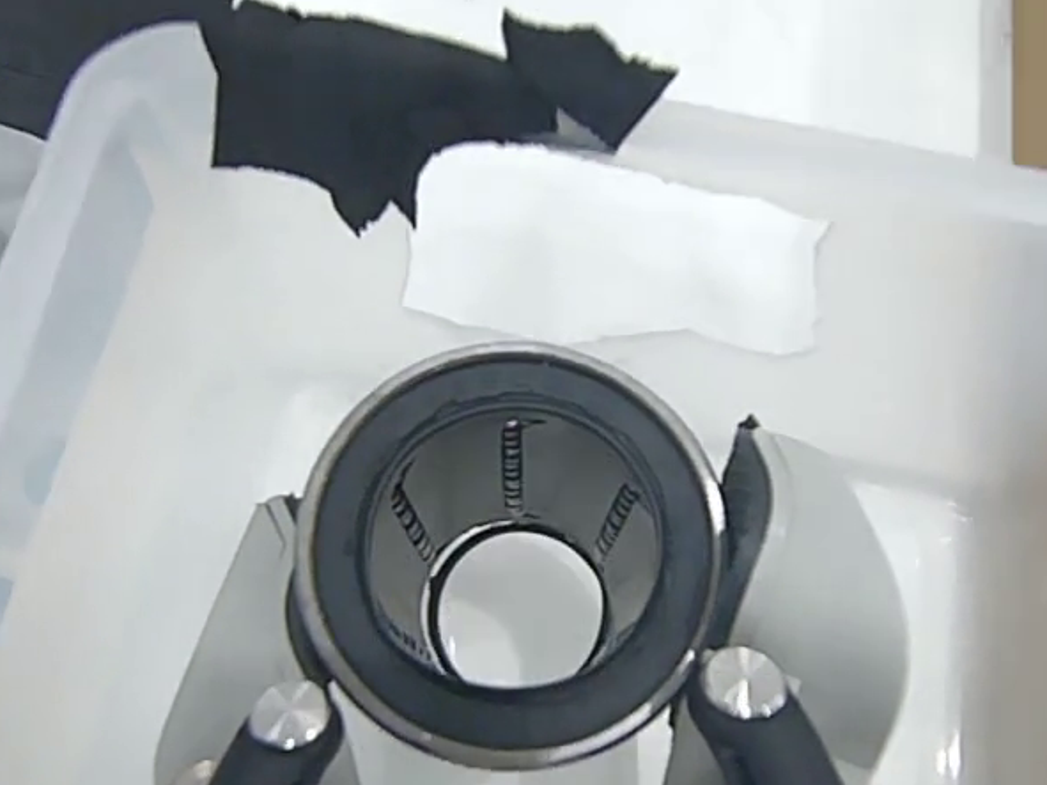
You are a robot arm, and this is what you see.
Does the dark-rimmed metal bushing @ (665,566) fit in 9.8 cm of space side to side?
Yes.
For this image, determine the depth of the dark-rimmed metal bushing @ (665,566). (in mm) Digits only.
105
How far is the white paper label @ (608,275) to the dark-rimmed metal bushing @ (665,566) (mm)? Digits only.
71
